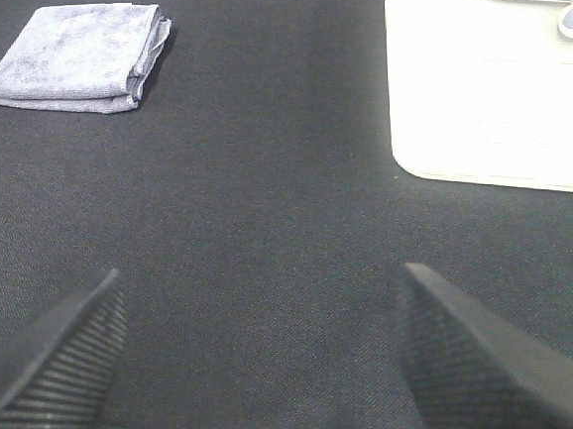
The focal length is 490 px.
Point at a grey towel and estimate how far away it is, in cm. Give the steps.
Pixel: (80, 57)
Edges: (7, 51), (155, 60)
Apparent size = sqrt((155 - 7)^2 + (60 - 51)^2) = 148 px
Real size: about 16.3 cm
Distance from the camera = focal length * real size / apparent size = 490 * 16.3 / 148 = 54.0 cm
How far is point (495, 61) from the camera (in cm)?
33.6
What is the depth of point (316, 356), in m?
0.357
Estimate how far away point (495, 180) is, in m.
0.437
